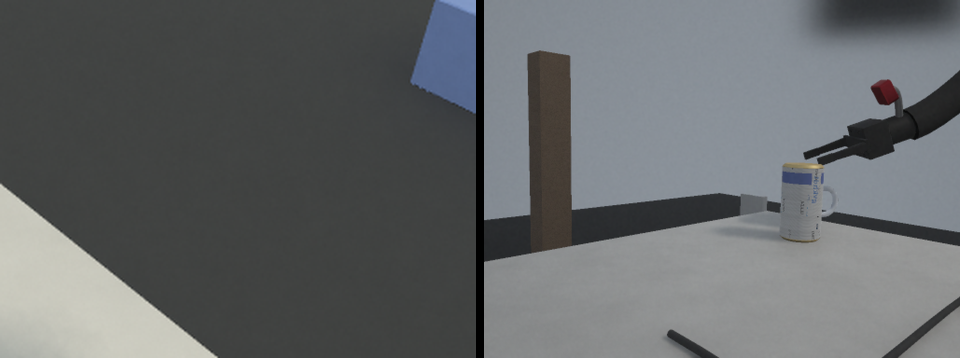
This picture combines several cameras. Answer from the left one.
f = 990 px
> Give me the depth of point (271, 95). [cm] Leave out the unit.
257
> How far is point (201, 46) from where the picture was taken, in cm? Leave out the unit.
277
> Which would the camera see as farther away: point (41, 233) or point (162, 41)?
point (162, 41)
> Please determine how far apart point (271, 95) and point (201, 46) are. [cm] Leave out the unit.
31
